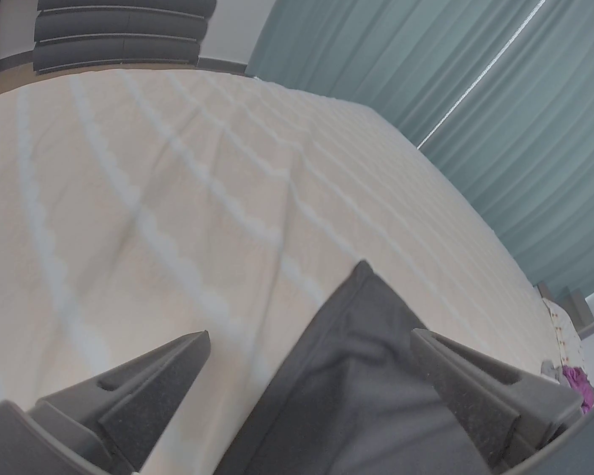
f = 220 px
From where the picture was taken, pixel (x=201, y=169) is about 202 mm away.
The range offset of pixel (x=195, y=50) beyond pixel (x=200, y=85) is 950 mm.
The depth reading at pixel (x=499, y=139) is 850 mm.
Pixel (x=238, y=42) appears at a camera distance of 1408 mm.
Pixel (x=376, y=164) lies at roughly 449 mm from the camera.
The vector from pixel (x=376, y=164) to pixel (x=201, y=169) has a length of 378 mm.
